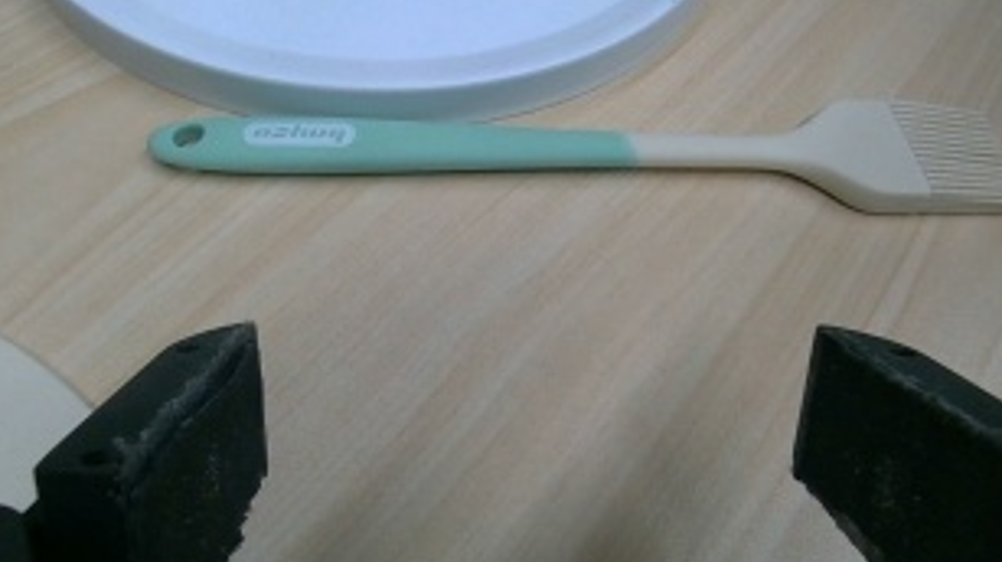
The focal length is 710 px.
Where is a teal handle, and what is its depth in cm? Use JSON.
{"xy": [305, 148], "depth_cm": 15.6}
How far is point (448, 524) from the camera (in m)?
0.13
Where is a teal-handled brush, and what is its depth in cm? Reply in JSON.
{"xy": [899, 158], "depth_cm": 16.6}
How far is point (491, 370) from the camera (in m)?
0.14
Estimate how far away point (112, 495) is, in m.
0.06
